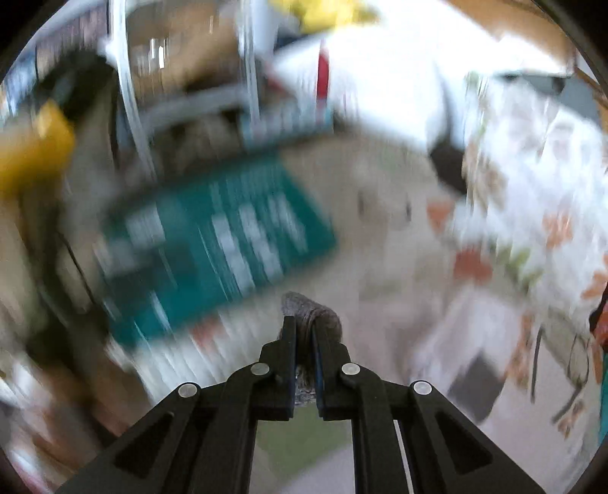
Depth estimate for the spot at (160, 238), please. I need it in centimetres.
28.4 centimetres

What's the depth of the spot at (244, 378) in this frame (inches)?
2.8 inches

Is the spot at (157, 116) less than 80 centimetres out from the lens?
yep

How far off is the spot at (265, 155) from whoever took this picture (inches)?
15.1 inches

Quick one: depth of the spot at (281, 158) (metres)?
0.430 metres

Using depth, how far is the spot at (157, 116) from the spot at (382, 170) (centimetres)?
62.3 centimetres

